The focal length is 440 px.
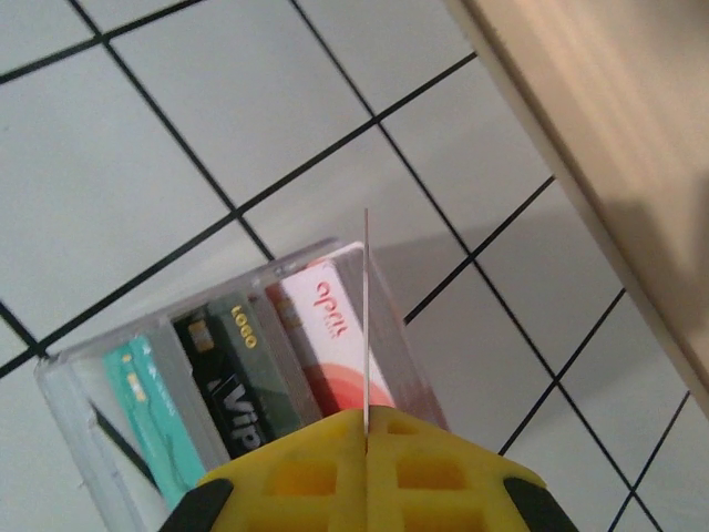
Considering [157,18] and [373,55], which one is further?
[373,55]

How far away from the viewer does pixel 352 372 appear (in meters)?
0.15

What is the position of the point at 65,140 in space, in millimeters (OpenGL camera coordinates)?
(-126, 57, -189)

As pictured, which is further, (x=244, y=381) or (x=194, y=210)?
(x=194, y=210)

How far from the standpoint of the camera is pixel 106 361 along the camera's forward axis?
170mm

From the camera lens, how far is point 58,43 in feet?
0.63

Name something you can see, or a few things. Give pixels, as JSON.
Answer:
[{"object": "thin credit card", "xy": [366, 299]}]

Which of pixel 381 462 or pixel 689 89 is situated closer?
pixel 381 462

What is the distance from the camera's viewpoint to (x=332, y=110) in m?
0.24

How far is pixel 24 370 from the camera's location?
0.17 metres

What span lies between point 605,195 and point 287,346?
0.28 meters

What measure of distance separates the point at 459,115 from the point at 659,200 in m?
0.15

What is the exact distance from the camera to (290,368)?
0.15 m

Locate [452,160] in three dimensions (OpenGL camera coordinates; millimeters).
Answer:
(61, 69, -272)

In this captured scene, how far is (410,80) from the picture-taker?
267 millimetres

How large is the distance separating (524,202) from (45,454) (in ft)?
0.95

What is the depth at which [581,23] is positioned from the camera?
0.27m

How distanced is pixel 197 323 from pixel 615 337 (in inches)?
11.32
